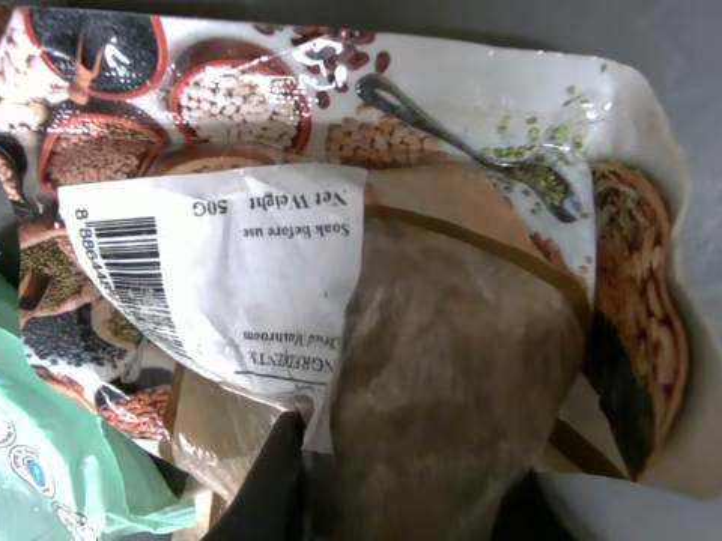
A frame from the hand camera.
- the bean pouch @ (342, 117) depth from viewpoint: 8.0 centimetres
- distance from the spot at pixel (9, 484) to the spot at pixel (342, 184): 10.8 centimetres
- 3D dist the spot at pixel (71, 179) to the bean pouch @ (342, 117): 4.9 centimetres
- distance from camera to the spot at pixel (71, 179): 8.6 centimetres
- depth to the spot at pixel (154, 89): 8.0 centimetres
- true distance the spot at pixel (121, 394) to the spot at pixel (154, 89): 5.6 centimetres
- closer: the spot at pixel (9, 484) or the spot at pixel (289, 179): the spot at pixel (289, 179)
- the spot at pixel (41, 301) / the spot at pixel (289, 179) distance: 5.4 centimetres
